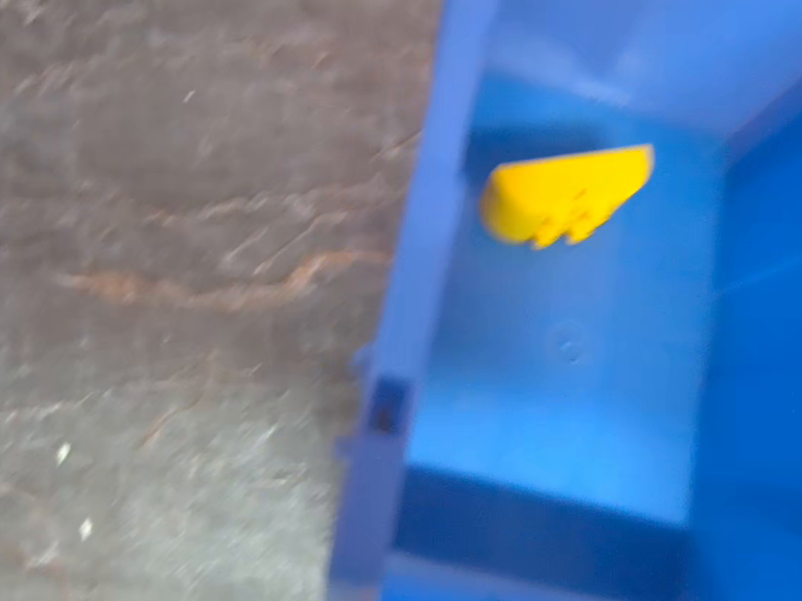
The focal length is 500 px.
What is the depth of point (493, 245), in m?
0.220
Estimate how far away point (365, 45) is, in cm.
23.2
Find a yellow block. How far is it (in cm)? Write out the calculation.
Pixel: (554, 197)
Edge pixels: (563, 156), (575, 243)
Size in pixels = √((575 − 563)² + (243 − 156)²) = 88 px
Physical size ≈ 3.7 cm
Depth = focal length × physical size ÷ size in pixels = 500 × 3.7 ÷ 88 = 21.0 cm
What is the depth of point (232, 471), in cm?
20.1
